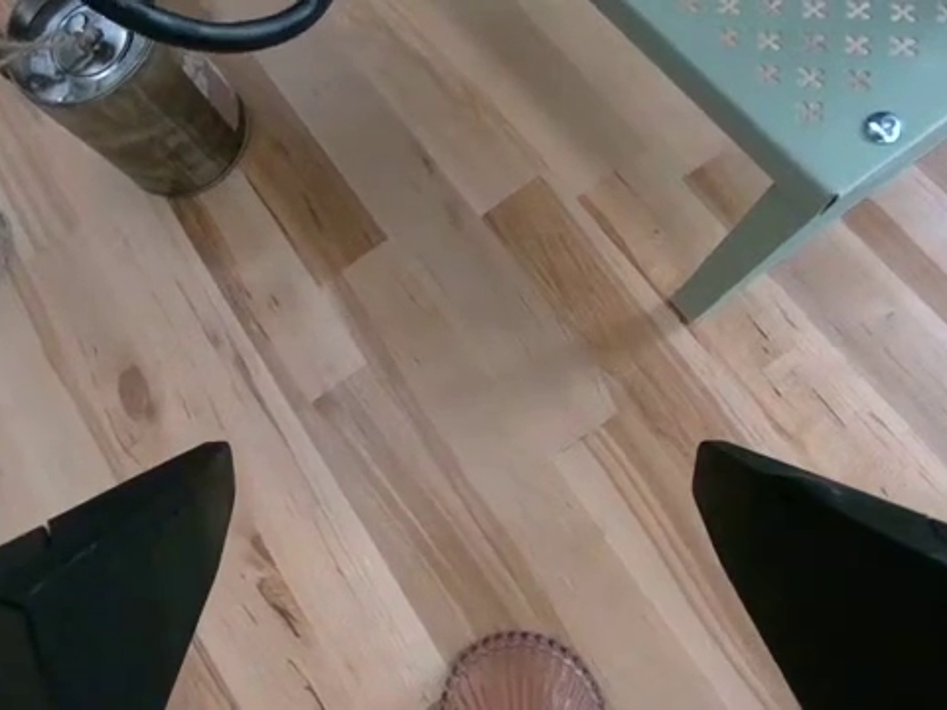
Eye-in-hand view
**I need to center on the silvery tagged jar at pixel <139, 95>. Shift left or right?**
left

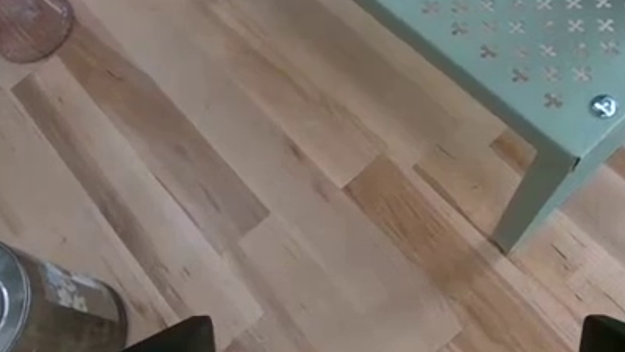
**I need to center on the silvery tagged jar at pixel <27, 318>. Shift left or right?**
left

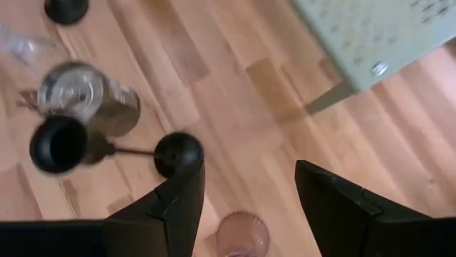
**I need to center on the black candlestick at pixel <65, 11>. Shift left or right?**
left

